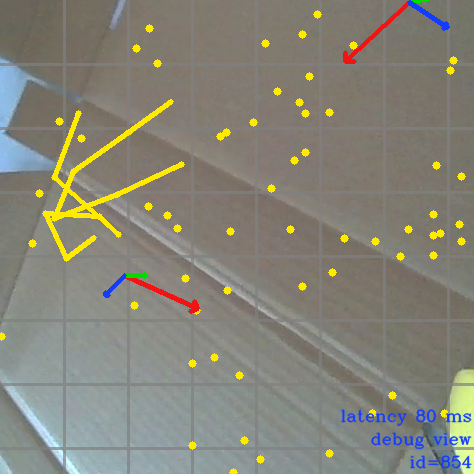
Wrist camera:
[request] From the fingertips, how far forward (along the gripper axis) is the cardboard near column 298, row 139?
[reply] 17.0 cm forward.
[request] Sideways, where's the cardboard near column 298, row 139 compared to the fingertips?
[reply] Close to 4.9 cm right.
